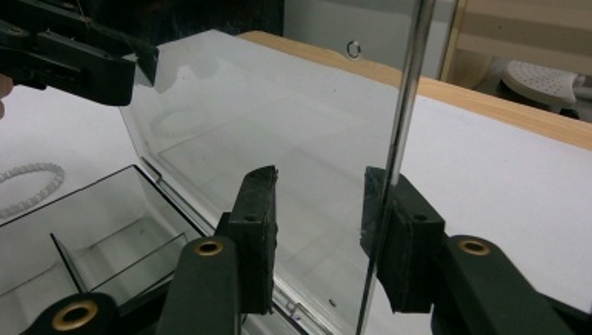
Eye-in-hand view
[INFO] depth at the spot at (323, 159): 3.1 inches.
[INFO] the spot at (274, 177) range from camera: 3.7 inches.
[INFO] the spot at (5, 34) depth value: 5.5 inches.
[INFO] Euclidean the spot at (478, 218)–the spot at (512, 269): 7.5 inches.
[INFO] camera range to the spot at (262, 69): 3.3 inches.
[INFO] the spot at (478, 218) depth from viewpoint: 9.1 inches.
